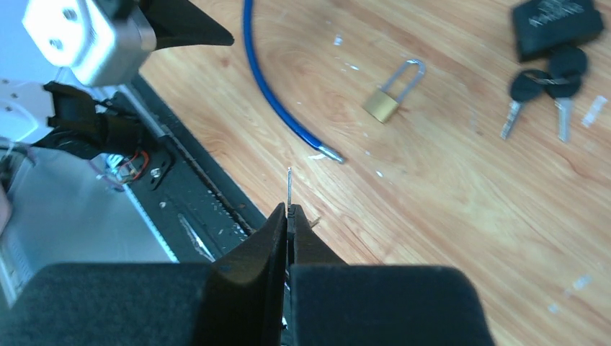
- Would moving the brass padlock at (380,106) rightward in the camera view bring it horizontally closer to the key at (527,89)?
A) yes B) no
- A
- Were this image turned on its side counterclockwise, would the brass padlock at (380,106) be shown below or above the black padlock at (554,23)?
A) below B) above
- A
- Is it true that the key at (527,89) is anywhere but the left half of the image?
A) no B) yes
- B
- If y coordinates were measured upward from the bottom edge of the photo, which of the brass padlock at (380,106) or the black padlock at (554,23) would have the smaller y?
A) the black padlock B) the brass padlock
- B
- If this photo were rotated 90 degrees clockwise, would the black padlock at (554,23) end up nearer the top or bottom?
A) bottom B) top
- A
